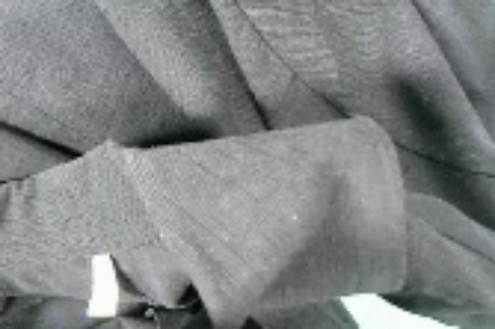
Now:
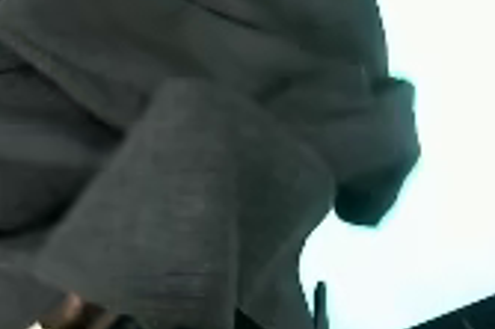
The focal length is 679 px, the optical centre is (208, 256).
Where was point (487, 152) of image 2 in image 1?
out of view
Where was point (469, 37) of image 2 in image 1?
out of view
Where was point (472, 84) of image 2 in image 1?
out of view
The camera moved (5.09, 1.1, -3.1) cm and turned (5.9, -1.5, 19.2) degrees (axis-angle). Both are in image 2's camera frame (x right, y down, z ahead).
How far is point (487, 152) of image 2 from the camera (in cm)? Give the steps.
Same point in image 1: out of view, so can't triangulate
Depth ≈ 35.1 cm
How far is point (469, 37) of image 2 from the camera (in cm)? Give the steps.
Same point in image 1: out of view, so can't triangulate
Depth ≈ 34.5 cm
